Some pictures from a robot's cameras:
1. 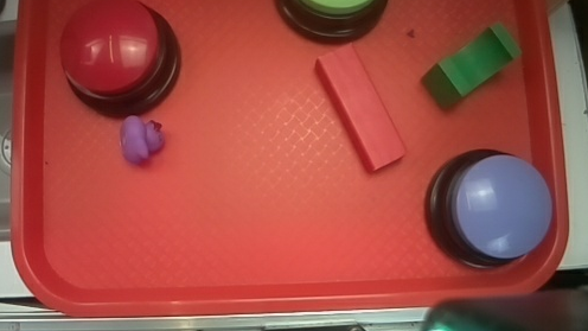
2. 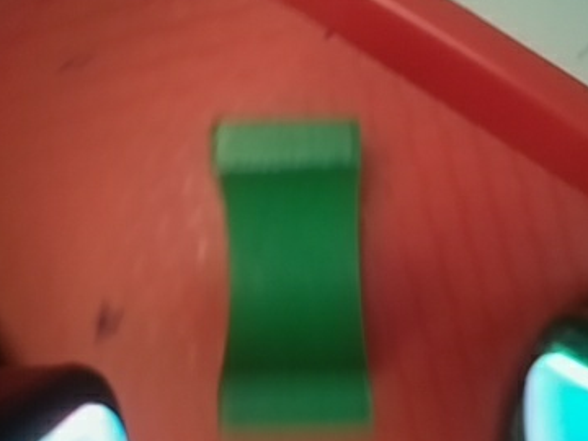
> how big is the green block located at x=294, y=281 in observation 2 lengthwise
At full length, the green block located at x=294, y=281 in observation 2 measures close to 7.3 cm.
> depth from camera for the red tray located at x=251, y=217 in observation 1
The depth of the red tray located at x=251, y=217 in observation 1 is 29.5 cm.
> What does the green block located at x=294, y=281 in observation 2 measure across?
The width of the green block located at x=294, y=281 in observation 2 is 3.1 cm.
